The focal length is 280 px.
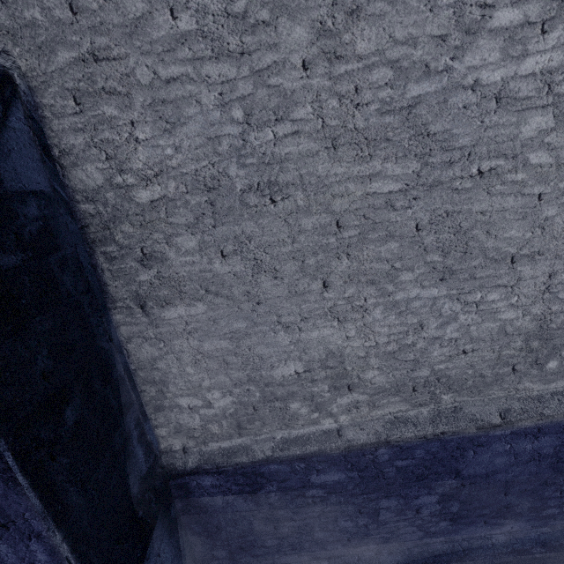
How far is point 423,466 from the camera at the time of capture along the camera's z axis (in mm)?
2941

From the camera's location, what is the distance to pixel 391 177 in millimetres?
2189

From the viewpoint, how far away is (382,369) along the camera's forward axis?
2752 mm

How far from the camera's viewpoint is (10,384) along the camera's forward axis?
5.14 ft

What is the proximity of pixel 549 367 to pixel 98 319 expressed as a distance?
13.9 ft

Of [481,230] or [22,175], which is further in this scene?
[481,230]

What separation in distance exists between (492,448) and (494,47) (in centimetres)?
351

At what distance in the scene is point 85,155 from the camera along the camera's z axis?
210cm

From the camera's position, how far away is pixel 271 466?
289 centimetres

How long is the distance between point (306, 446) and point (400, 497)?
1277mm

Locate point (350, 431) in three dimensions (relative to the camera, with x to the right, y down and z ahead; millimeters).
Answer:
(698, 1527, 2883)

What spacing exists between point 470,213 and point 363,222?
0.87 meters

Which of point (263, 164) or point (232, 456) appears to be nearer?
point (263, 164)

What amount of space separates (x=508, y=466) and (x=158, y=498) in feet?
11.7

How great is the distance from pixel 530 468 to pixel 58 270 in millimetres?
4804

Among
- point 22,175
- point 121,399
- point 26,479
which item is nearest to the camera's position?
point 26,479

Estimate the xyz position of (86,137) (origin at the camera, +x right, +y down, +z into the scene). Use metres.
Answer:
(-1.43, -1.06, 2.07)

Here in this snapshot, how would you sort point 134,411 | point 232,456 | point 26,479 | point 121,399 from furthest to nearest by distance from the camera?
1. point 232,456
2. point 134,411
3. point 121,399
4. point 26,479

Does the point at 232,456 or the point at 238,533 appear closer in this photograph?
the point at 232,456

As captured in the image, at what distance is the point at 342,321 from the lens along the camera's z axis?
2576 mm

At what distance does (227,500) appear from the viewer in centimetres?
305

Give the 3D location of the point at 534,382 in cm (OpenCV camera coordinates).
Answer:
(254, 101, 284)

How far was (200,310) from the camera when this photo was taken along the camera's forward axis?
99.1 inches
